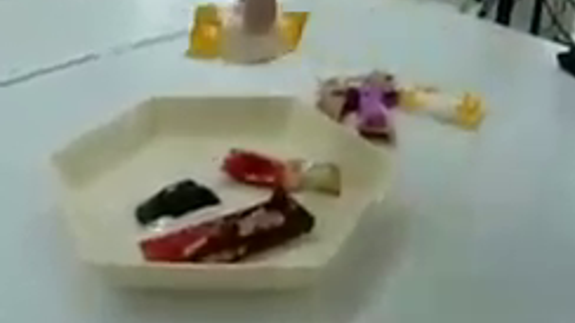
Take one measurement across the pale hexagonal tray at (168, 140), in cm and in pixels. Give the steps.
True size ≈ 21.1 cm
Edges: (62, 193), (385, 193)
Size in the image = 385 − 62 = 323 px
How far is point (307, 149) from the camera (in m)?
0.369
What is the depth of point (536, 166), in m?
0.361
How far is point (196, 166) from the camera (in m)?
0.360
